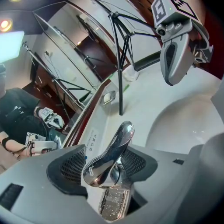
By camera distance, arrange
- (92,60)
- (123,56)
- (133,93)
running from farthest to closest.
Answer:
(92,60)
(133,93)
(123,56)

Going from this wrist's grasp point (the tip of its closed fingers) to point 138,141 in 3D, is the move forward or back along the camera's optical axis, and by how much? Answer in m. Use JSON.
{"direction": "forward", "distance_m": 0.078}

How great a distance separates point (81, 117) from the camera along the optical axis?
0.715ft

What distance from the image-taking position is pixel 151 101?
0.265 meters

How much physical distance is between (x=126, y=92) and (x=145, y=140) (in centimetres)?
34.1

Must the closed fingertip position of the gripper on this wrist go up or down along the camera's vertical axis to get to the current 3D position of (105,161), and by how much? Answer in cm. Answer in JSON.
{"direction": "down", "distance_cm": 3.4}

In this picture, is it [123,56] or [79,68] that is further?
[79,68]

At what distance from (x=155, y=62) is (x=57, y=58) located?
1138mm

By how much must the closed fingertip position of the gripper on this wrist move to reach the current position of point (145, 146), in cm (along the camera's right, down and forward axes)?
(10.3, 4.5, 5.9)

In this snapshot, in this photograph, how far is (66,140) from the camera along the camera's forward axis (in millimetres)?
148

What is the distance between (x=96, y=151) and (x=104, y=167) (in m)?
0.139

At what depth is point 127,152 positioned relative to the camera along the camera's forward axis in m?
0.093

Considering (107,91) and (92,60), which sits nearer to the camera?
(107,91)

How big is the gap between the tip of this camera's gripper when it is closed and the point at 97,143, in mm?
150

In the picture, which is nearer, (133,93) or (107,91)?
(133,93)

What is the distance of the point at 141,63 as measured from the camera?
0.543m

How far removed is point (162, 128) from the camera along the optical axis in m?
0.174

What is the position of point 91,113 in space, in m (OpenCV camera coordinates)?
(-0.084, 0.005, 0.257)

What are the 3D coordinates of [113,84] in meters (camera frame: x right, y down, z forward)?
(0.014, -0.196, 0.453)

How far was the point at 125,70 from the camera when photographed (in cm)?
49.5

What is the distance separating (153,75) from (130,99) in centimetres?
26.7

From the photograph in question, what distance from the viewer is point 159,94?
26.2 centimetres

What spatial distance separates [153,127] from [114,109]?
0.735 feet

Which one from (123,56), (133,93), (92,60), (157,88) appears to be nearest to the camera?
(123,56)

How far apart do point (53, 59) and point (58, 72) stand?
8.22 inches

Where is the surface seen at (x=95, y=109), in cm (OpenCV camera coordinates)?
(-7.2, -1.1, 28.5)

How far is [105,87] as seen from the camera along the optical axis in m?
0.447
